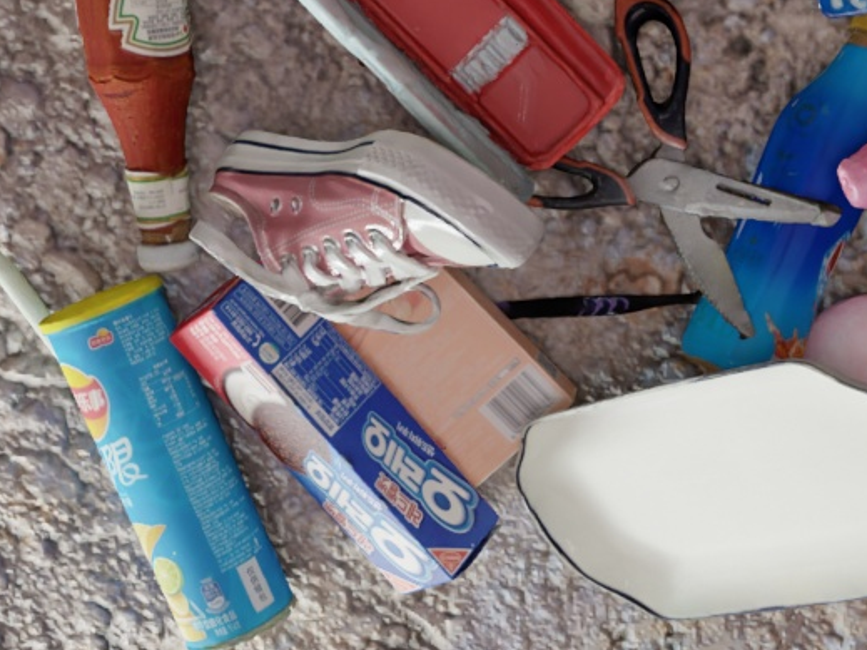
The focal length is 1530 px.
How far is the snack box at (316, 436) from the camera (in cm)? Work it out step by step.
Edges: (214, 294), (465, 569)
True size parallel to the image plane ≈ 21.0 cm
Apparent size = sqrt((465 - 214)^2 + (569 - 294)^2) = 372 px
Depth = focal length * true size / apparent size = 1530 * 21.0 / 372 = 86.4 cm
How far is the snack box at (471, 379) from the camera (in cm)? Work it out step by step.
Edges: (388, 302), (518, 450)
True size parallel to the image plane ≈ 11.3 cm
Apparent size = sqrt((518 - 388)^2 + (450 - 302)^2) = 197 px
Depth = focal length * true size / apparent size = 1530 * 11.3 / 197 = 87.8 cm
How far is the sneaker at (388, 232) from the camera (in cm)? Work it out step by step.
Edges: (226, 146), (521, 266)
True size parallel to the image plane ≈ 16.2 cm
Apparent size = sqrt((521 - 226)^2 + (266 - 146)^2) = 318 px
Depth = focal length * true size / apparent size = 1530 * 16.2 / 318 = 77.9 cm
